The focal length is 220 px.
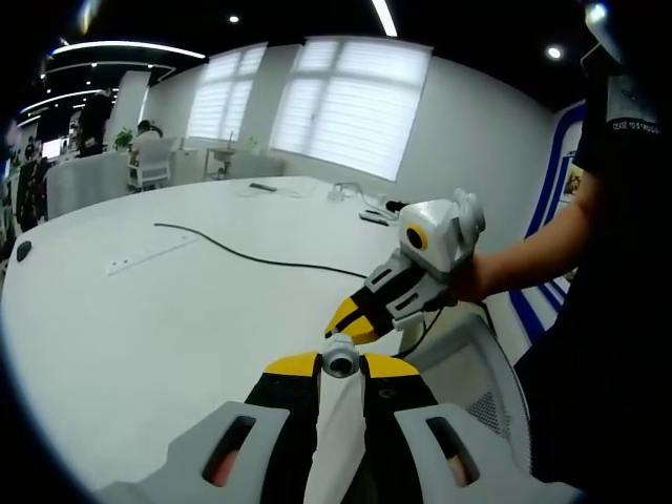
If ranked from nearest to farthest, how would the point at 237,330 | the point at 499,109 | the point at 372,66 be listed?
the point at 237,330, the point at 499,109, the point at 372,66

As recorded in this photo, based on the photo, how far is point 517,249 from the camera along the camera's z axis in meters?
0.218

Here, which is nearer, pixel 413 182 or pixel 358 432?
pixel 358 432

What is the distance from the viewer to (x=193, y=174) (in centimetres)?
291.3

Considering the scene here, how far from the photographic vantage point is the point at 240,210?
0.818m

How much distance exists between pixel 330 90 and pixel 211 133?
236.9 centimetres

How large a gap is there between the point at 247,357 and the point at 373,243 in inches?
26.90

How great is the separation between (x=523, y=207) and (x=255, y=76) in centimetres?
409.3

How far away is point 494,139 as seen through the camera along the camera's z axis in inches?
65.84

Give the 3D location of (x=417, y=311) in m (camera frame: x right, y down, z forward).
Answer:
(0.076, 0.055, 0.202)

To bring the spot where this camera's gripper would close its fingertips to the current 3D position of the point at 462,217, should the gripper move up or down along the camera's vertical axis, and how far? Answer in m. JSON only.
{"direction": "up", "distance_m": 0.091}

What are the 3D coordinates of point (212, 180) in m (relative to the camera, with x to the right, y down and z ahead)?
(-1.908, -1.126, 2.823)

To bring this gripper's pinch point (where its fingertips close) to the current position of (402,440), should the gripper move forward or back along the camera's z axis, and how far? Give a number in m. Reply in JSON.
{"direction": "back", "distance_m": 0.071}

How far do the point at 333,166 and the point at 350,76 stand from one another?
1.228 m

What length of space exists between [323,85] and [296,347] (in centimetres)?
297.6

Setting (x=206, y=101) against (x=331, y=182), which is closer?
(x=331, y=182)

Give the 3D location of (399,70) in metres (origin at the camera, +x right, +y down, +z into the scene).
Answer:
(0.691, -2.120, 1.841)

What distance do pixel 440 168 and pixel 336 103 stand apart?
1.457 meters

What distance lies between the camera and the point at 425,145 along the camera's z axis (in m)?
2.018

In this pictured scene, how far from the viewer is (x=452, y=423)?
46mm

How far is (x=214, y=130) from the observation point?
10.012 feet

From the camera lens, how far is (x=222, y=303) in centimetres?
36.5

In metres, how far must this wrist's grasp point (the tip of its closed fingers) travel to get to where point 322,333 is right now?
0.281

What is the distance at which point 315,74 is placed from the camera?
86.66 inches

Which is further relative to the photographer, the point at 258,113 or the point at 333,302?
the point at 258,113

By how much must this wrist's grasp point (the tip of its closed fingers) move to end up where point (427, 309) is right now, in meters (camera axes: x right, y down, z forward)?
(0.086, -0.004, 0.092)

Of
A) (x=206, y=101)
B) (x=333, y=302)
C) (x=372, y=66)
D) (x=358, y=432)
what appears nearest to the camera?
(x=358, y=432)
